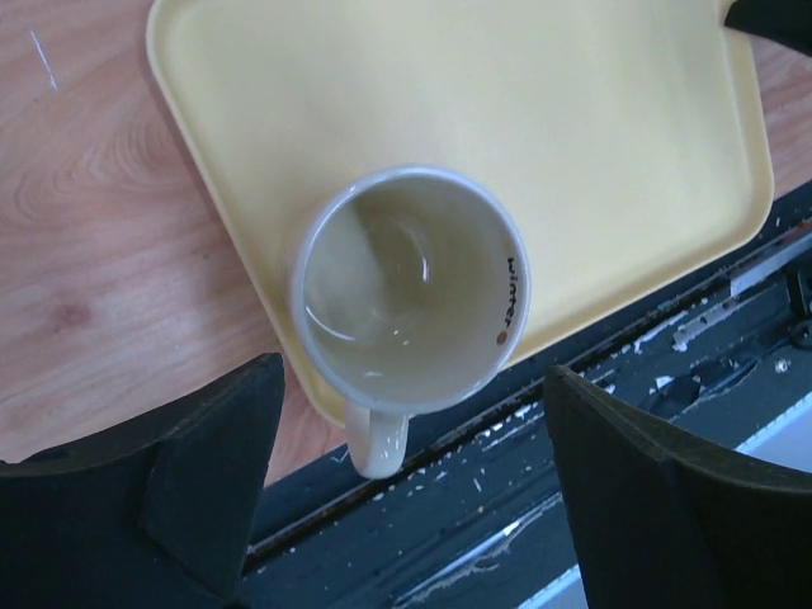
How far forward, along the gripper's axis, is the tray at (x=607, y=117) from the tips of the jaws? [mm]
The remaining forward travel before the fingers are even with the tray at (x=607, y=117) is 190 millimetres.
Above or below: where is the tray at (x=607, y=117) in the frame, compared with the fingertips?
The tray at (x=607, y=117) appears above the fingertips in the frame.
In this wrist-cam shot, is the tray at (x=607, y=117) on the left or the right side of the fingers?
For alignment with the tray at (x=607, y=117), the direction of travel is right.
